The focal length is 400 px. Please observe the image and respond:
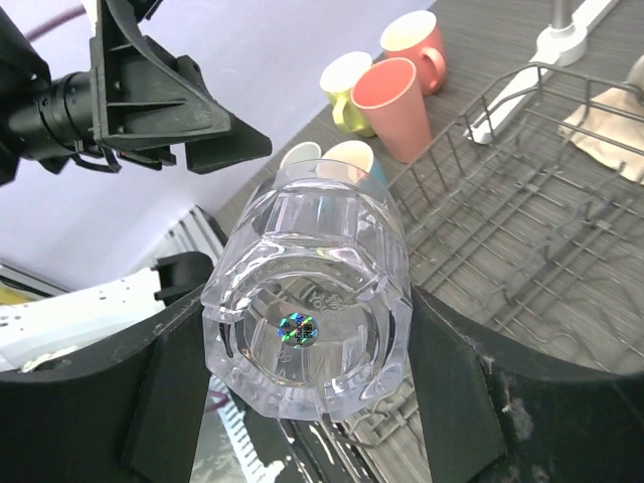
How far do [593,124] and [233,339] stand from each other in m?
0.50

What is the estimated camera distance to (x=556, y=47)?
0.51 metres

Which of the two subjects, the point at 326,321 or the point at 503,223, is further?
the point at 503,223

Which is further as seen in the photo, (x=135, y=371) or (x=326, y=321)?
(x=326, y=321)

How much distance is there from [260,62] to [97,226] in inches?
16.75

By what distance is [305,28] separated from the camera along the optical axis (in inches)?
28.24

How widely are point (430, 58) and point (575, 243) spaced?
31.7 cm

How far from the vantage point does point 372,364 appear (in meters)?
0.13

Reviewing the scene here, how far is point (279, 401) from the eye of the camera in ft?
0.43

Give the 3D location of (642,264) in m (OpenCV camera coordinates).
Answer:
(0.310, 0.017, 0.371)

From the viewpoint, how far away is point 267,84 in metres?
0.74

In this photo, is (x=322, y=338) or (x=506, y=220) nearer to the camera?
(x=322, y=338)

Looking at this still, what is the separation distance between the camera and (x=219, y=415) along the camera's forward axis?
52.5 cm

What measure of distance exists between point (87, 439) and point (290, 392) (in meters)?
0.07

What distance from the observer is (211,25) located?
2.097 feet

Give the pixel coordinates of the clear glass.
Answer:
(307, 322)

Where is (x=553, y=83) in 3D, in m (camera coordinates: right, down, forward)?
(0.317, -0.218, 0.521)

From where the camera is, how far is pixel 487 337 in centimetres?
9.1
